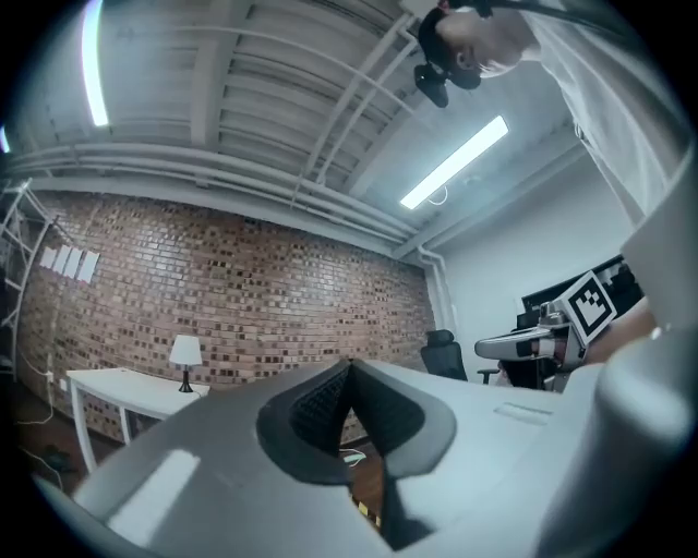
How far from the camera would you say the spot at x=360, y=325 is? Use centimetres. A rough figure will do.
In camera coordinates, the spot at x=360, y=325 has a depth of 179 cm.
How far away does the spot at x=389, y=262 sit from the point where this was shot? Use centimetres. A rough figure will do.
In camera coordinates, the spot at x=389, y=262 has a depth of 248 cm.
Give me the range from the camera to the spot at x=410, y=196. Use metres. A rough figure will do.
From the viewpoint of this photo, the spot at x=410, y=196 is 1.46 m away.
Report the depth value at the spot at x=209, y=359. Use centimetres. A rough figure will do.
The distance from the camera to the spot at x=209, y=359 is 96 cm.
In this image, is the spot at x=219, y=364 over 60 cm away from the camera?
Yep
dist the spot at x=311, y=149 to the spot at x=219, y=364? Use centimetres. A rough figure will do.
Taking depth into account, the spot at x=311, y=149 and the spot at x=219, y=364 are 220 cm apart.
